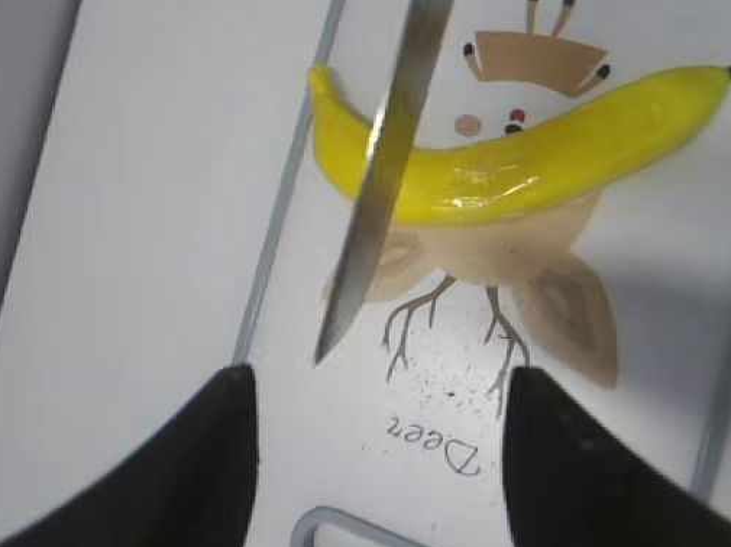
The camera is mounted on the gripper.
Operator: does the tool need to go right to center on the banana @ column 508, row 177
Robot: Yes
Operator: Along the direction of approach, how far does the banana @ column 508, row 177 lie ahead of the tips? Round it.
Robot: 7 inches
